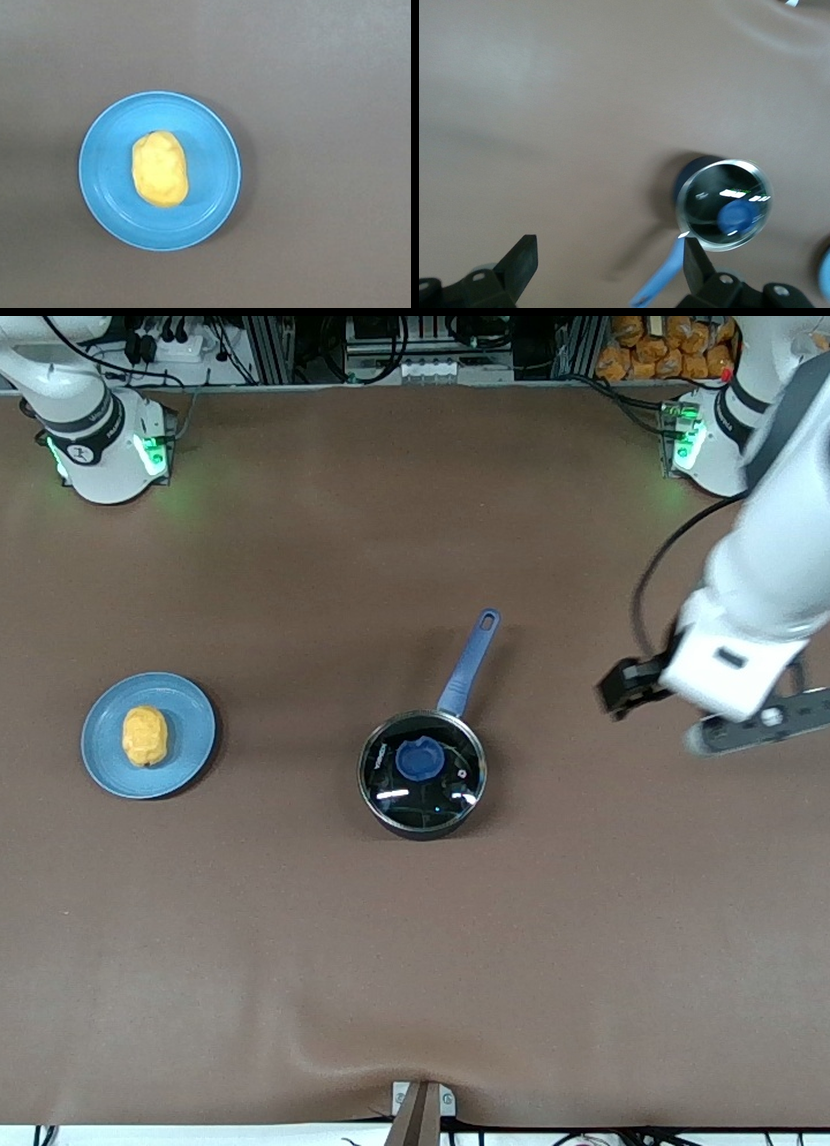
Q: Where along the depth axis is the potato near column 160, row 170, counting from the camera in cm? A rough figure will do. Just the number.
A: 60
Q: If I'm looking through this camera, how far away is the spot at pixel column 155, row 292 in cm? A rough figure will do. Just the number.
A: 69
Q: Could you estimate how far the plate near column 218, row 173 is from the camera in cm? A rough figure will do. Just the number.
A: 64
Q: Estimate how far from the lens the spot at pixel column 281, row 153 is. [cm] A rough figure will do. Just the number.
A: 64
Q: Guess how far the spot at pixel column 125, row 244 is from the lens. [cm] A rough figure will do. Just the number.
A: 69
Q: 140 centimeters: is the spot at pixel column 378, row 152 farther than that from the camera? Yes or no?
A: no
